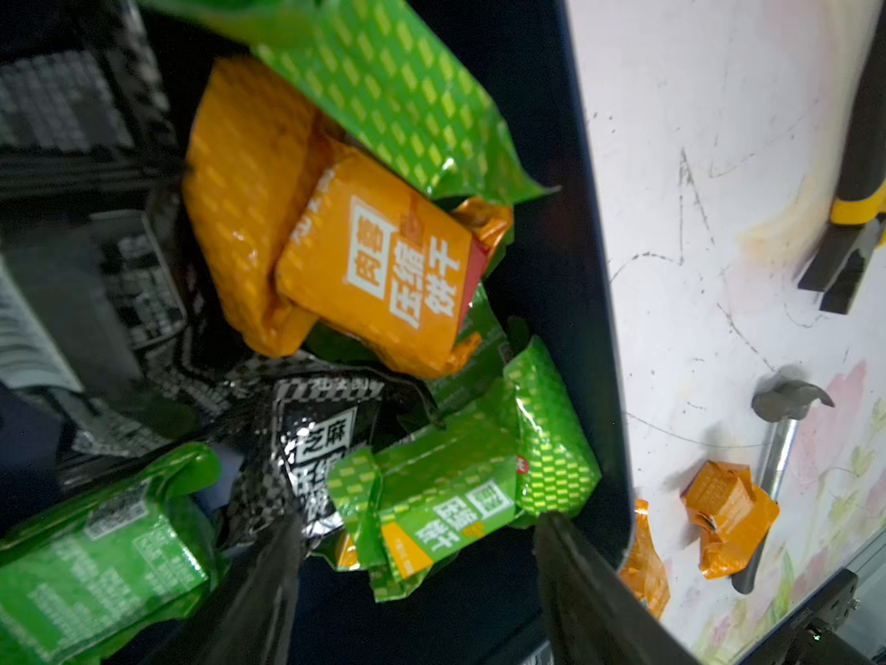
Relative to the gripper's fingertips, the closer of the green packet at pixel (x=107, y=566) and the hammer at pixel (x=782, y=405) is the green packet.
The gripper is, relative to the orange packet at pixel (x=734, y=511) in this image, on the left.
The answer for where the orange packet at pixel (x=734, y=511) is vertically in the image relative to the hammer at pixel (x=782, y=405) is down.
Pushing the orange packet at pixel (x=734, y=511) to the green packet at pixel (x=107, y=566) moves it, in depth from the camera, closer
